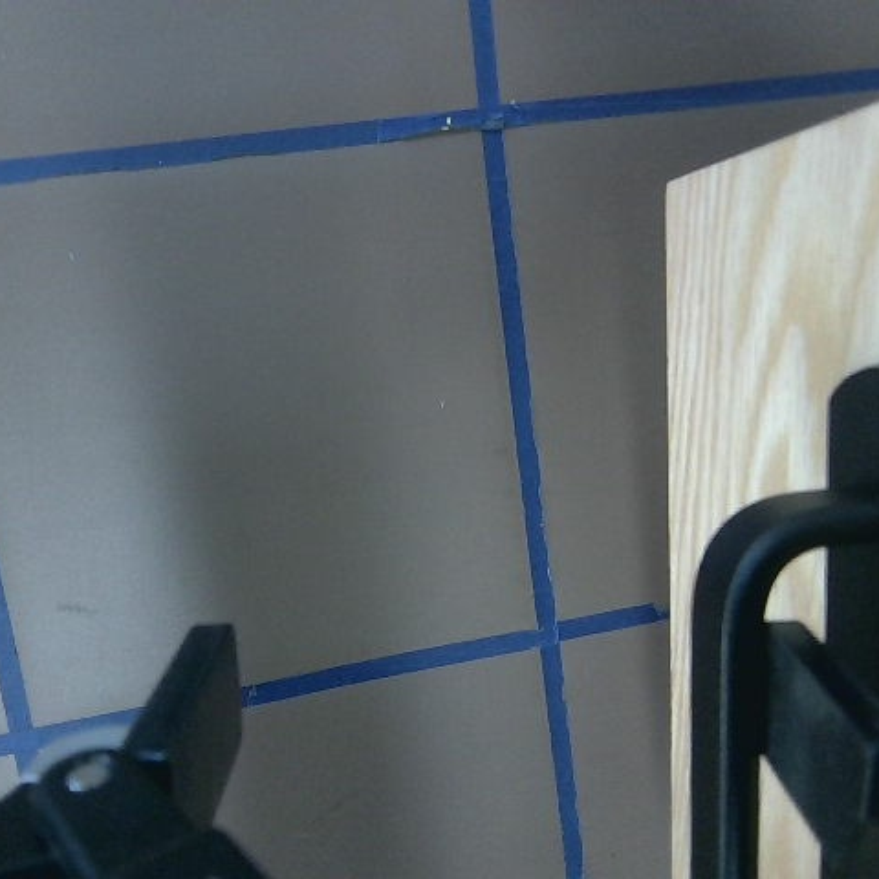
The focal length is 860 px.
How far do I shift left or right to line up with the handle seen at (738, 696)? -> Right 1.5 in
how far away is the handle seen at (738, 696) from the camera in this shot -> 5.5 in
